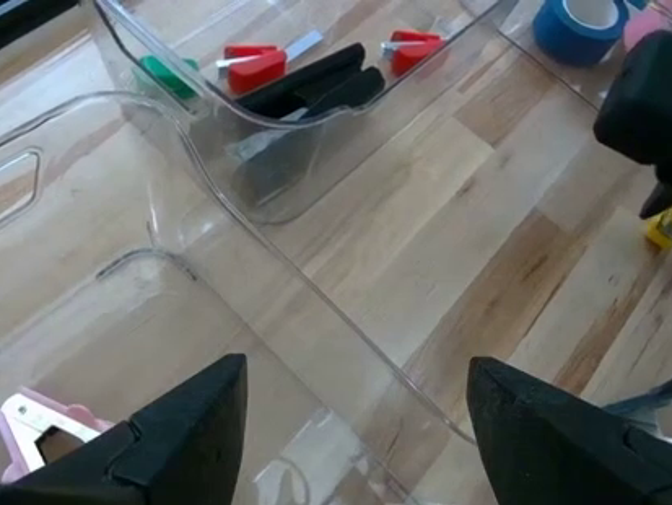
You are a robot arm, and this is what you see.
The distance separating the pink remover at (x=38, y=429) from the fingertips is 0.199 m.
